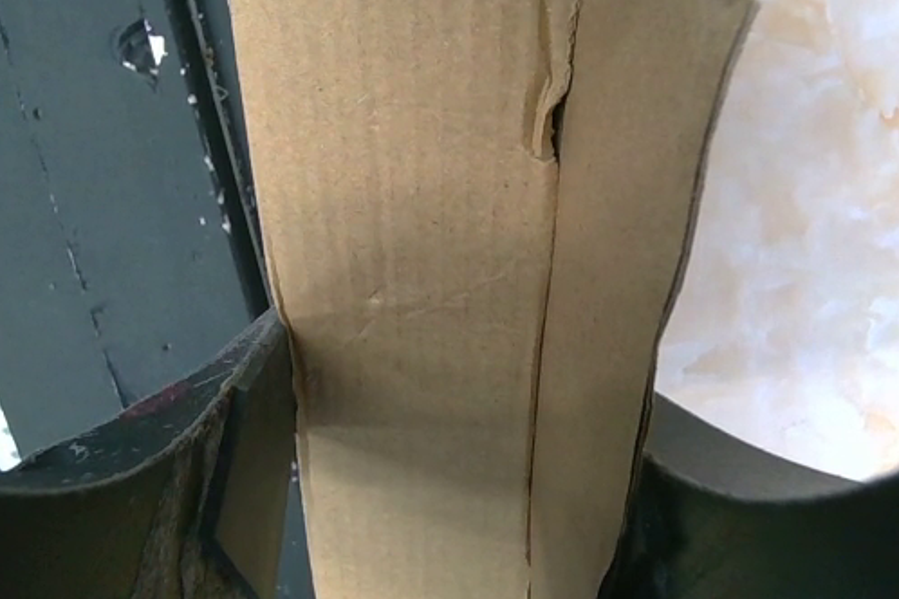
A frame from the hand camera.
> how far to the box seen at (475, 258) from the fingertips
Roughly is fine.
Roughly 0.04 m.
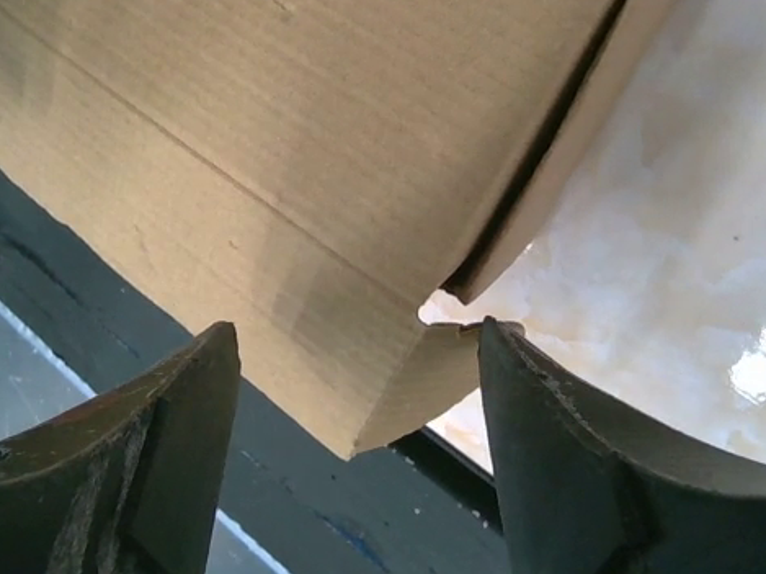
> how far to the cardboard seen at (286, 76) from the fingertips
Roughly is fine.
Roughly 0.06 m.
